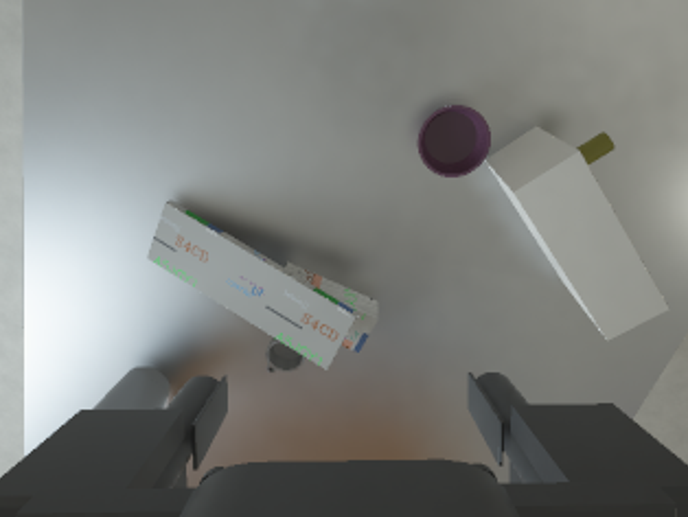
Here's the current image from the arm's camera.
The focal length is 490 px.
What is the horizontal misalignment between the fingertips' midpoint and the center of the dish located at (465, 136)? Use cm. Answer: 7.8
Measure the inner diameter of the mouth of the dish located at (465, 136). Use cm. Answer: 5.9
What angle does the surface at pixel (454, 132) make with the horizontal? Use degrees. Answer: 0
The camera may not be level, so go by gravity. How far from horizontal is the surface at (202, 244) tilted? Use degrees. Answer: 16
